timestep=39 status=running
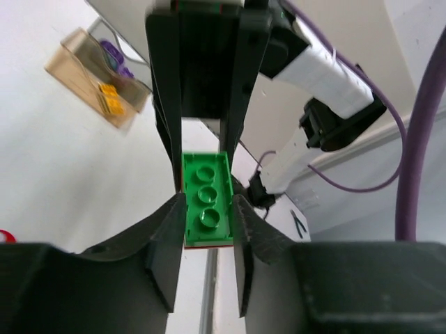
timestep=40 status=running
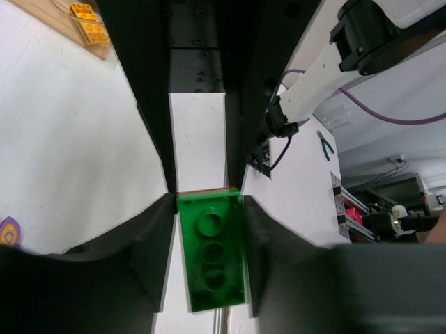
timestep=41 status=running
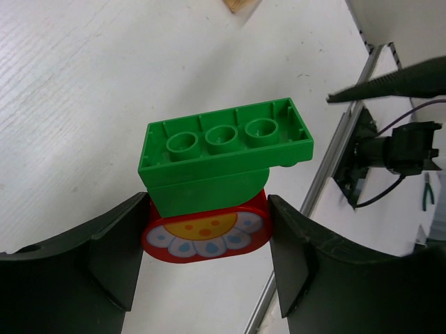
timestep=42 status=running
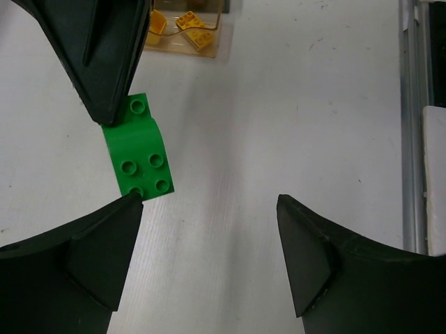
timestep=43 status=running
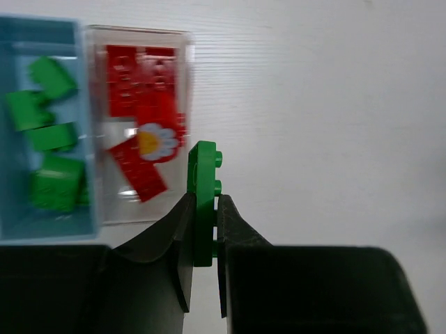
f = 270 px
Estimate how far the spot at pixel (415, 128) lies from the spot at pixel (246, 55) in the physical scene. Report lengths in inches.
9.8 inches.
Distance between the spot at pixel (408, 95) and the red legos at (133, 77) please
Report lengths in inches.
13.3 inches.
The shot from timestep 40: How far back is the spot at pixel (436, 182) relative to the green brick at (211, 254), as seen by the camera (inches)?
95.0 inches.
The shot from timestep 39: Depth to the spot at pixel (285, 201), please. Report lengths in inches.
45.1 inches.
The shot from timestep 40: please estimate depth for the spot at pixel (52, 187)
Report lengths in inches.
13.2 inches.
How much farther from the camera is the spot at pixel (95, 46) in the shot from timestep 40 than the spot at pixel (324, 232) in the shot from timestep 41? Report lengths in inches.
13.6 inches.
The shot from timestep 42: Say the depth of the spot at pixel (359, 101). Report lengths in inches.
16.4 inches.
